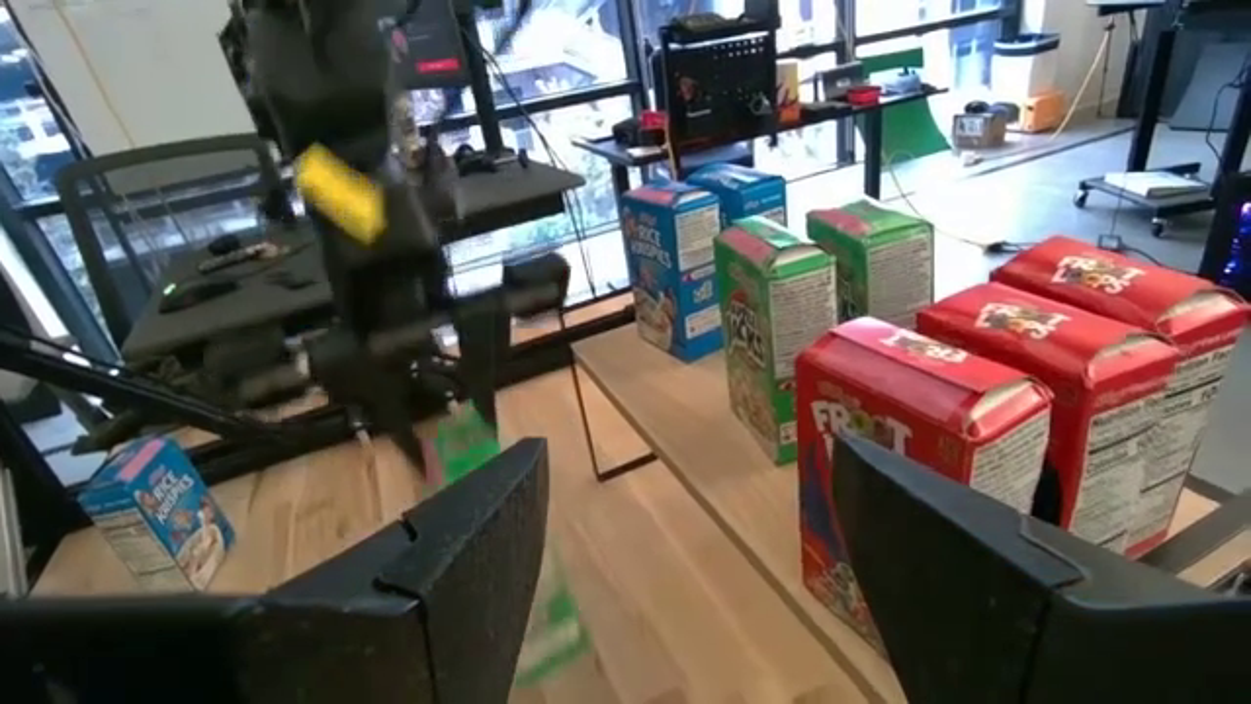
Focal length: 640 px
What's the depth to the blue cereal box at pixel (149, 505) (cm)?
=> 51.6 centimeters
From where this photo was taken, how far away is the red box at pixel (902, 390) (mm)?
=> 204 millimeters
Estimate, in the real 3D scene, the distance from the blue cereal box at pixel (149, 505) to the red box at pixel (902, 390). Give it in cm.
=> 58.9 centimeters
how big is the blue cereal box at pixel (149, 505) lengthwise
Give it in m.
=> 0.136 meters
